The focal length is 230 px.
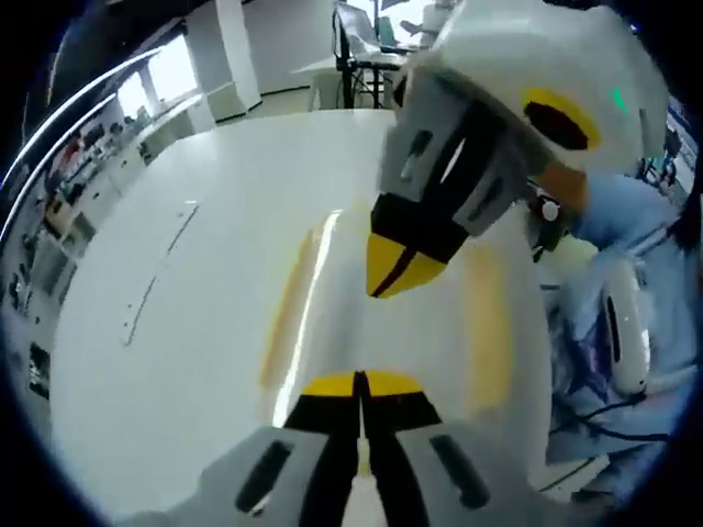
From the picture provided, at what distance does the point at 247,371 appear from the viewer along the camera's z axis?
195mm

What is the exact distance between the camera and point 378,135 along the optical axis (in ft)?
1.46

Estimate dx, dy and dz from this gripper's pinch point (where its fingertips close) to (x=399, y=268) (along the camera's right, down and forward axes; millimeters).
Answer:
(25, -47, 0)

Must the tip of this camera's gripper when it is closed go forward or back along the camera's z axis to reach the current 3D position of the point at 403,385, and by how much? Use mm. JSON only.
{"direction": "back", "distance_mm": 40}

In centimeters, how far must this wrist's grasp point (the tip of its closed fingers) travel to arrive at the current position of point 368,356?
8.7

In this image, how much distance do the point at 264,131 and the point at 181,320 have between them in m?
0.53

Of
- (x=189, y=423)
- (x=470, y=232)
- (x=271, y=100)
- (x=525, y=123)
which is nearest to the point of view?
(x=525, y=123)

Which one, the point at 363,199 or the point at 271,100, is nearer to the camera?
the point at 363,199

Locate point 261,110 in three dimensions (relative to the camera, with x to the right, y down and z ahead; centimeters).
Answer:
(-149.2, -237.9, 282.5)

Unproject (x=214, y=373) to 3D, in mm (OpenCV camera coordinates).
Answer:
(-153, 119, 192)

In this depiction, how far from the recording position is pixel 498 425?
14.8cm

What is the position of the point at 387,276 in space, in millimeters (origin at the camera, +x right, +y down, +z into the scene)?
(17, 8, 127)

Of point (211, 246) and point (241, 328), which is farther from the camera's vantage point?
point (211, 246)

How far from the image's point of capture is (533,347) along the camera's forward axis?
0.19 meters

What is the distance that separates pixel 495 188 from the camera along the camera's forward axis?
0.315 feet

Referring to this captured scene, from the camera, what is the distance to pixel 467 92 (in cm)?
6.6

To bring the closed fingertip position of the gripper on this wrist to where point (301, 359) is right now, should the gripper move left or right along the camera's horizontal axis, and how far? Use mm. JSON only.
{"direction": "left", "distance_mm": 51}

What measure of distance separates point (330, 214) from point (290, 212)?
0.195 feet

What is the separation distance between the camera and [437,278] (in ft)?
0.80

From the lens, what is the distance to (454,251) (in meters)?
0.12

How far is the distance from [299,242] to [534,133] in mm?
267

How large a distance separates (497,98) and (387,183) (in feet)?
0.21

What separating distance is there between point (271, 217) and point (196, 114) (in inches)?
109.56

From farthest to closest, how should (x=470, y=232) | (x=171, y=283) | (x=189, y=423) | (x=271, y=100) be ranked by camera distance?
(x=271, y=100)
(x=171, y=283)
(x=189, y=423)
(x=470, y=232)

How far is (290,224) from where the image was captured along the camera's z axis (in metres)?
0.30

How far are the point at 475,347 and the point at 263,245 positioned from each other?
277mm

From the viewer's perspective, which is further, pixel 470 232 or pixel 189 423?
pixel 189 423
